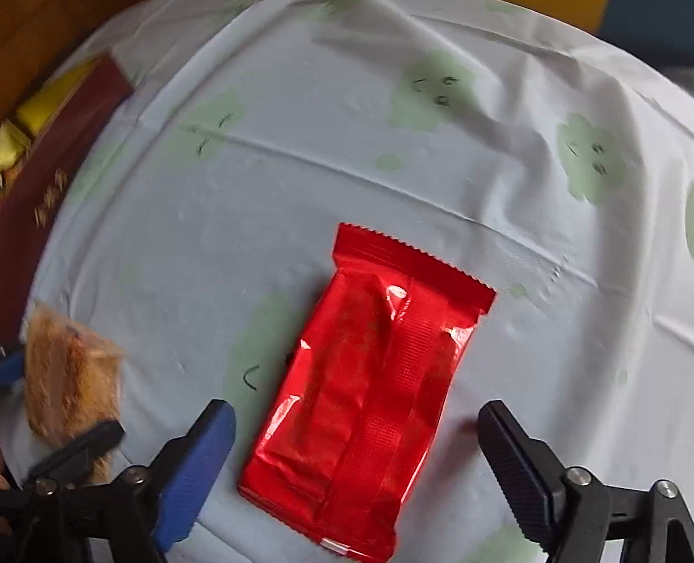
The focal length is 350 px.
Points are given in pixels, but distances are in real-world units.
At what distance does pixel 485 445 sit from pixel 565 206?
0.112 metres

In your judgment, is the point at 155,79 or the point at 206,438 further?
the point at 155,79

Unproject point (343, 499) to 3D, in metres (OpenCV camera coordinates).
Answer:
(-0.002, 0.073, 0.099)

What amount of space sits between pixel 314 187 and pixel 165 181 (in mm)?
92

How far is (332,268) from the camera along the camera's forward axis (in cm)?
14.1

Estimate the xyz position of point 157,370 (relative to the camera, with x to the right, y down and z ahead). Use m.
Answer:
(-0.086, 0.039, 0.136)

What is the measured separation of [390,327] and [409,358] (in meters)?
0.012

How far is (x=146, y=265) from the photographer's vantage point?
0.156 metres

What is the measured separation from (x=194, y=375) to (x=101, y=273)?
0.091 meters

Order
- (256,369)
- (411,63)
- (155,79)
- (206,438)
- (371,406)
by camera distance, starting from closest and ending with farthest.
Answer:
(206,438) < (371,406) < (256,369) < (411,63) < (155,79)

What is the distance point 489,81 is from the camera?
0.545 ft

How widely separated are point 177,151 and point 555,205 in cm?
20.6

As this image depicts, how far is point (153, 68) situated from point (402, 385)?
0.333 m

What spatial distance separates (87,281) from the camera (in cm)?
16.2

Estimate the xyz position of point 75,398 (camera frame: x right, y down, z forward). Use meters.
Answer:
(-0.121, 0.049, 0.112)

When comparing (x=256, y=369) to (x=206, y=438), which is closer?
(x=206, y=438)

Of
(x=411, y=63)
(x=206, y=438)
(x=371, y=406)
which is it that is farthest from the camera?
(x=411, y=63)

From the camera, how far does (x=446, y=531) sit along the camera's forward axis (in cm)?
9.9

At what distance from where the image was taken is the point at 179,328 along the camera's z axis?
5.55 inches

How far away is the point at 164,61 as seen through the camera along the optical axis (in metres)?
0.239

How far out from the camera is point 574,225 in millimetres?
132

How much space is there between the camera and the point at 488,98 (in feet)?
0.524

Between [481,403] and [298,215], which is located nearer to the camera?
[481,403]
